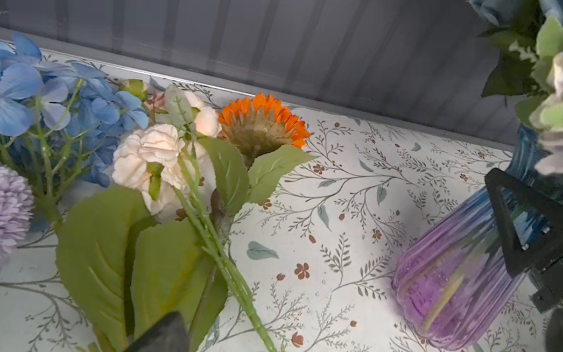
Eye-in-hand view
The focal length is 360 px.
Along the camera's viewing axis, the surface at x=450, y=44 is 50.7cm out.
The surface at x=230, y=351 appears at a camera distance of 33.3cm.
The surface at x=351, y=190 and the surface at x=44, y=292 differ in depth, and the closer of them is the surface at x=44, y=292.
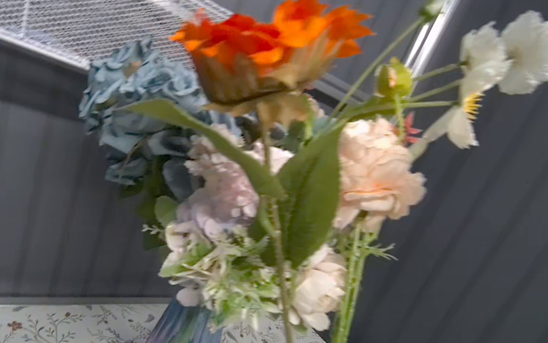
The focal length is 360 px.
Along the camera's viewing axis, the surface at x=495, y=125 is 73.9cm out.
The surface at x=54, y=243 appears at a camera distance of 50.0cm.
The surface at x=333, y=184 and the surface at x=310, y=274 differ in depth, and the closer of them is the surface at x=333, y=184.
